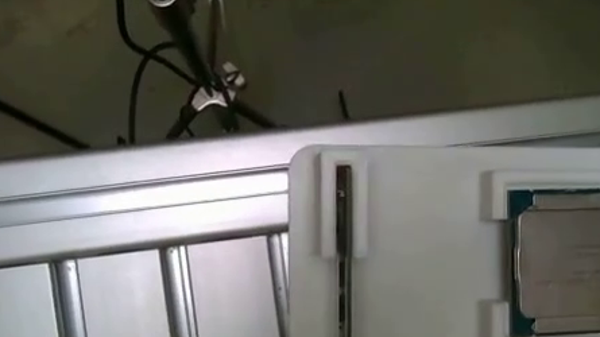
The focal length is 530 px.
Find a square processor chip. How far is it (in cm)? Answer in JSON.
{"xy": [569, 235], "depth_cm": 18.5}
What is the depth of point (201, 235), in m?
0.196
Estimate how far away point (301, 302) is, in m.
0.190
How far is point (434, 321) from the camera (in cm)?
19.3
